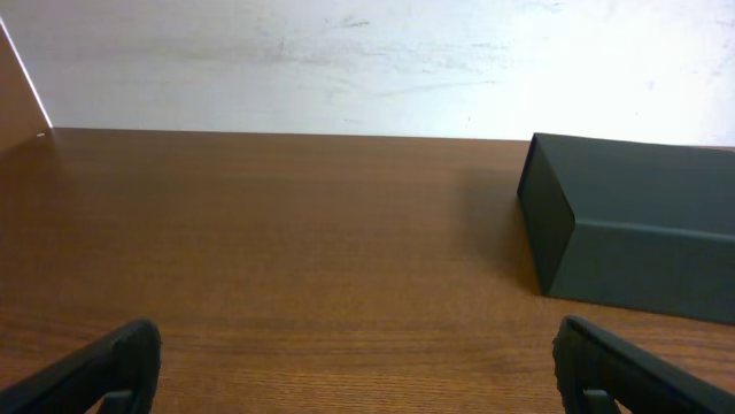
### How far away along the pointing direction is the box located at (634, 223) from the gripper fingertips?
Looks like 17.1 cm.

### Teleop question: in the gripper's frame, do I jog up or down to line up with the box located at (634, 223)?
You'd move down.

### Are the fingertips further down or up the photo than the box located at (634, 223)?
In the photo, the fingertips appear further down.

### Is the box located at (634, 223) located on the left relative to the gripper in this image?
No

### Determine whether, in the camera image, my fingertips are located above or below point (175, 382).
The fingertips appear above point (175, 382) in the camera image.

